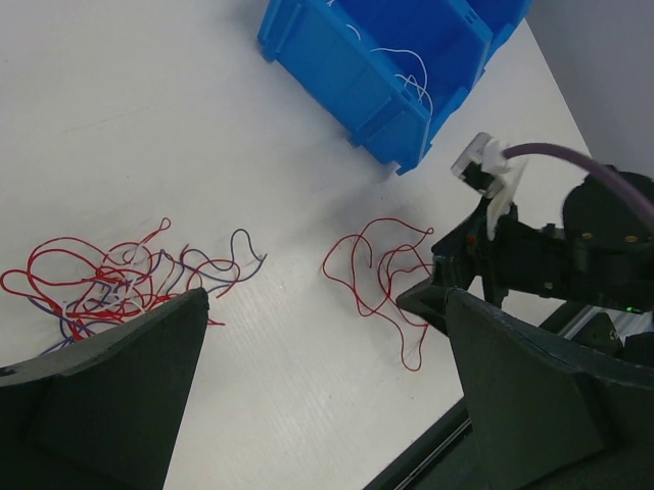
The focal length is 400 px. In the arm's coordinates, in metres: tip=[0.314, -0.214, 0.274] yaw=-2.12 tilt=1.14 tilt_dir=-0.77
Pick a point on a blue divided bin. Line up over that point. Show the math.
Blue divided bin: at (337, 61)
Where the gripper would land: (215, 319)
Error right in the image ≈ 0.092 m
Error up in the image ≈ 0.250 m
Image right, in the arm's axes = (cos(yaw), sin(yaw)) = (cos(-2.12), sin(-2.12)) = (-0.522, -0.853)
Image up, in the arm's axes = (-sin(yaw), cos(yaw)) = (0.853, -0.522)
Move = error right · image right + error up · image up = 0.092 · (-0.522, -0.853) + 0.250 · (0.853, -0.522) = (0.165, -0.209) m
New position = tip + move = (0.314, -0.214) + (0.165, -0.209) = (0.479, -0.423) m
Distance to move = √(0.165² + (-0.209)²) = 0.266 m
Already lined up (within 0.02 m)? 0.266 ≥ 0.02, so no
